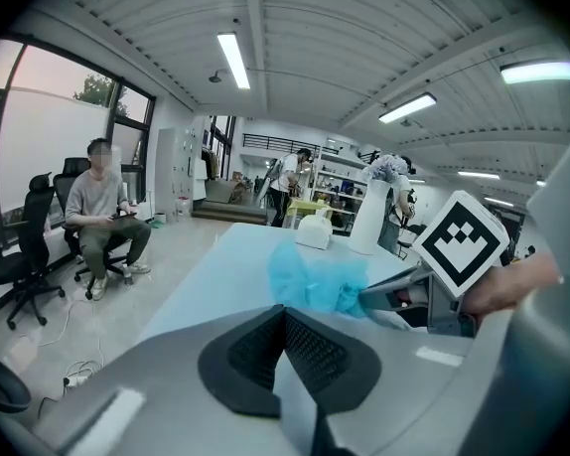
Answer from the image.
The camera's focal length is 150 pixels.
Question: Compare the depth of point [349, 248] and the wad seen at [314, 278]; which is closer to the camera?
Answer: The wad seen at [314, 278].

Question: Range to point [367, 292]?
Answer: 0.18 m.

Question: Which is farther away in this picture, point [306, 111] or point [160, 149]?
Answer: Point [306, 111].

